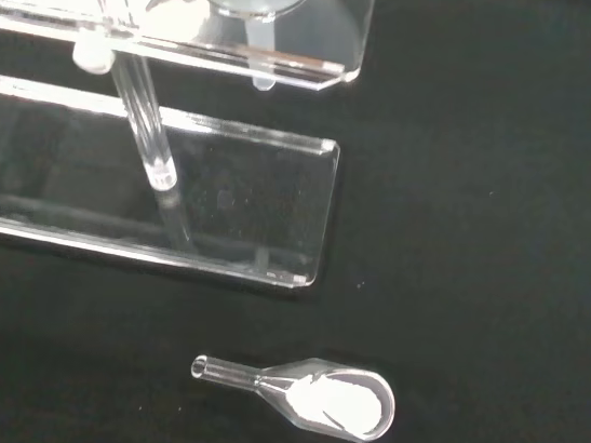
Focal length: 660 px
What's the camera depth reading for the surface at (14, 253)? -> Looks like 37.8 centimetres.
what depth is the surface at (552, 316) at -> It's about 37.9 centimetres away.
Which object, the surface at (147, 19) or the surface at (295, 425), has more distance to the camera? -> It would be the surface at (295, 425).
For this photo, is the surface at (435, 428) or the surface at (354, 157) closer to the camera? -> I'd say the surface at (435, 428).
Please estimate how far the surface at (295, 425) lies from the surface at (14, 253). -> I get 18.4 centimetres.
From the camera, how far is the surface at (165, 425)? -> 34.4 centimetres from the camera.
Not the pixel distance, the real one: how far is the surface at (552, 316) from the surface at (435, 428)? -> 9.7 centimetres
